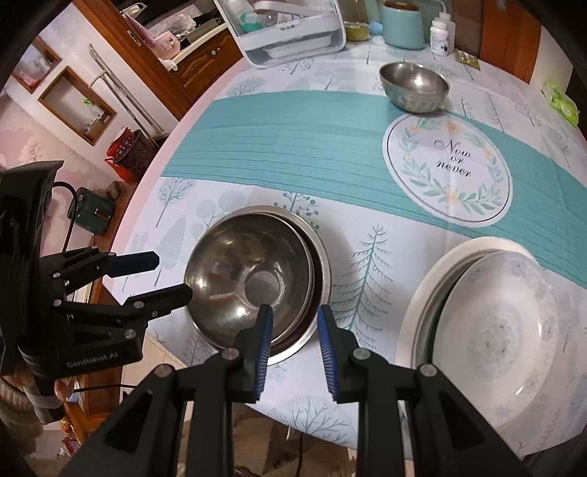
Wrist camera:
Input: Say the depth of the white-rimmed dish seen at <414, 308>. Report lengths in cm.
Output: 17.7 cm
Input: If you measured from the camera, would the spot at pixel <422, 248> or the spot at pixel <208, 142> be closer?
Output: the spot at pixel <422, 248>
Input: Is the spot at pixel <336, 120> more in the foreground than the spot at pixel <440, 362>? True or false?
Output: false
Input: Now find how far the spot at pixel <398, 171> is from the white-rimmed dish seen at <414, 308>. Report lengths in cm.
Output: 16.3 cm
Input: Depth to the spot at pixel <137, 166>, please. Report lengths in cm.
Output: 103.7 cm
